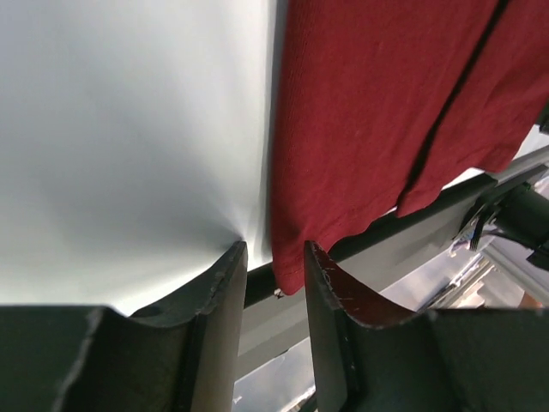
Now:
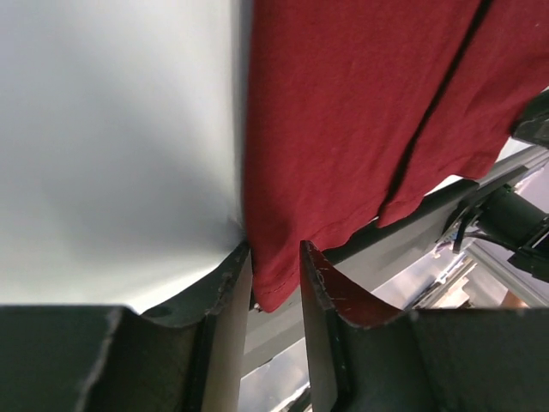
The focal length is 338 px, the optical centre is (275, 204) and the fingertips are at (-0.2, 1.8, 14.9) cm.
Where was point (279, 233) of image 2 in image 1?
[302, 215]
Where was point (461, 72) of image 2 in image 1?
[484, 58]
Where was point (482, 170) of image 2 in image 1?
[502, 164]
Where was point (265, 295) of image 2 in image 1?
[286, 276]
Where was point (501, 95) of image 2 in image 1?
[523, 85]
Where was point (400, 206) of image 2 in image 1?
[419, 195]
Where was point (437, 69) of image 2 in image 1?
[461, 55]
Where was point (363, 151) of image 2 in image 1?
[385, 136]
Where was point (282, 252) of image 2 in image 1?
[302, 237]
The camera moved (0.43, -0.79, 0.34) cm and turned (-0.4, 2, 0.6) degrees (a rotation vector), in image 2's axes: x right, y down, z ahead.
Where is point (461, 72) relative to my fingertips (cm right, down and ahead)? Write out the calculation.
In image 1: (484, 58)
Lens distortion: small
Corrected for the turn = (484, 58) rotated by (0.4, -2, -0.6) degrees = (467, 56)
Shift in y = 56 - 72 = -16 px
Pixels from centre = 56 - 204 = -148 px
Depth = (focal length × move down - pixels from centre × move ahead) / shift = (338 × (-0.79) - (-148) × 0.34) / (-16) = (-267.02 - (-50.32)) / (-16) = -216.7 / (-16) = 13.5 cm
Right of the camera = (x - centre x) × depth / focal length = (461 - 275) × 13.5 / 338 = 7.4 cm
Down from the camera = (y - centre y) × depth / focal length = (72 - 204) × 13.5 / 338 = -5.3 cm
From the fingertips = (right, down, depth) - fingertips = (7.4, -5.3, 13.5) - (-0.2, 1.8, 14.9) = (7.6, -7.1, -1.4) cm
Is that point where the fingertips would close? no
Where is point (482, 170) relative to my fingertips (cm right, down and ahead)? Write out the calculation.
In image 1: (502, 164)
Lens distortion: small
Corrected for the turn = (502, 164) rotated by (0.4, -2, -0.6) degrees = (485, 160)
Shift in y = 160 - 170 = -10 px
Pixels from centre = 160 - 204 = -44 px
Depth = (focal length × move down - pixels from centre × move ahead) / shift = (338 × (-0.79) - (-44) × 0.34) / (-10) = (-267.02 - (-14.96)) / (-10) = -252.06 / (-10) = 25.2 cm
Right of the camera ≈ 15.6 cm
Down from the camera ≈ -2.6 cm
From the fingertips = (right, down, depth) - fingertips = (15.6, -2.6, 25.2) - (-0.2, 1.8, 14.9) = (15.8, -4.4, 10.3) cm
Is that point where the fingertips would close? no
